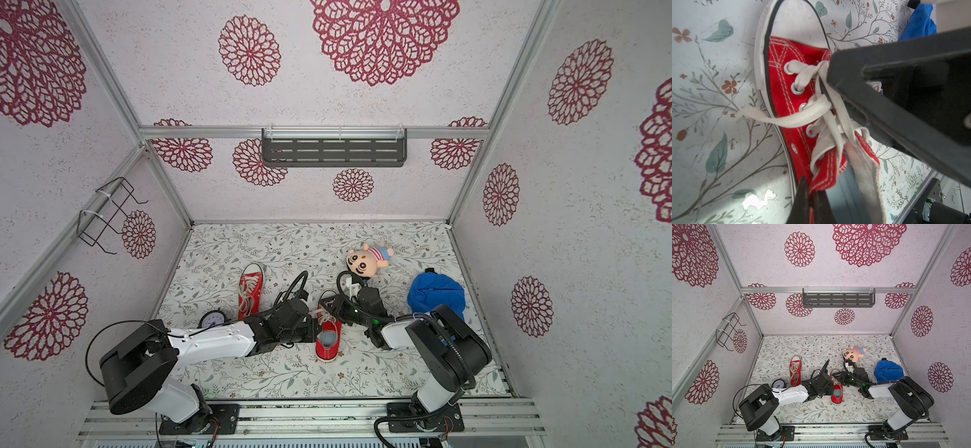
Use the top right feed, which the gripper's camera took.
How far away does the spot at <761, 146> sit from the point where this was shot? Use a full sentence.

The spot at <761, 146> lies at roughly 119 mm from the camera.

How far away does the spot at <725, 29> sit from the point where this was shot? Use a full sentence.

The spot at <725, 29> lies at roughly 109 mm from the camera.

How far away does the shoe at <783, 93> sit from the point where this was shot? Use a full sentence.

The shoe at <783, 93> lies at roughly 94 mm from the camera.

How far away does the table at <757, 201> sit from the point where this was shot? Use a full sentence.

The table at <757, 201> lies at roughly 114 mm from the camera.

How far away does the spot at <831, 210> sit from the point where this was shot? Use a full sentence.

The spot at <831, 210> lies at roughly 63 mm from the camera.

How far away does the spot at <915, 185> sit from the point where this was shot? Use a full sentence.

The spot at <915, 185> lies at roughly 301 mm from the camera.

